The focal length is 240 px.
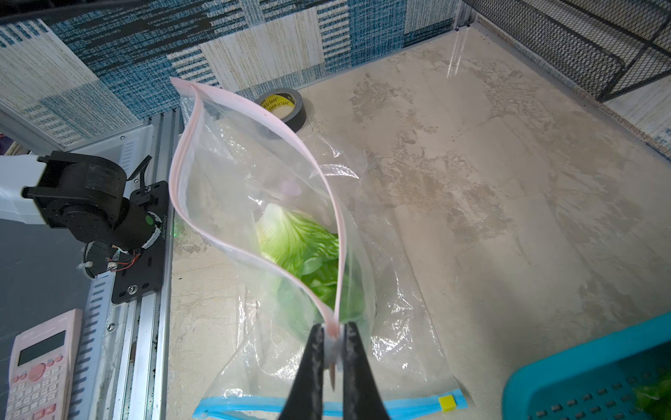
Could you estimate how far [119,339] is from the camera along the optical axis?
1.059 feet

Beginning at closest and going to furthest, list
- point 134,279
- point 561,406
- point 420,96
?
point 561,406 < point 134,279 < point 420,96

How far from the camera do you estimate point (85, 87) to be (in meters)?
0.478

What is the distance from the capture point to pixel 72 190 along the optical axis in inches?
10.57

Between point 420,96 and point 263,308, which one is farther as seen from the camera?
point 420,96

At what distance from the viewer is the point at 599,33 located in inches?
14.63

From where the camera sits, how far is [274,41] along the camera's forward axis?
1.701 ft

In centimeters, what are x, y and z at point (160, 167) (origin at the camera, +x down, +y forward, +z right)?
(-8.1, 47.5, -35.6)

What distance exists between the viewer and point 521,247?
0.309 metres

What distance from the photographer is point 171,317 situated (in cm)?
32.7

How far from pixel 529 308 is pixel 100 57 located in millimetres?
798

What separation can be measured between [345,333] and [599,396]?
12.12 inches

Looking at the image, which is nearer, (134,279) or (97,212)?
(97,212)

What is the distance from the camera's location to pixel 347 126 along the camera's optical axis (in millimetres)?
454

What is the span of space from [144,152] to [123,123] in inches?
5.09

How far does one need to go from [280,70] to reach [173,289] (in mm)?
491

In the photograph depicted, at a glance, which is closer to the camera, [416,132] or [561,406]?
[561,406]

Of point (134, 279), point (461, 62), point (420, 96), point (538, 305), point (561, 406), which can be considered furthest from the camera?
point (461, 62)

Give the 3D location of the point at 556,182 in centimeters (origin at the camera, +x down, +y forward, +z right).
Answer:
(-3.6, 34.5, 31.8)

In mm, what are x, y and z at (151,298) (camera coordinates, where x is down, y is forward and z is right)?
(122, 346, -272)

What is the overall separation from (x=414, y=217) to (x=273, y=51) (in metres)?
0.468

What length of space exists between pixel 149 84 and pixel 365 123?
1.570 ft

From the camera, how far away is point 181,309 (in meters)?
0.330
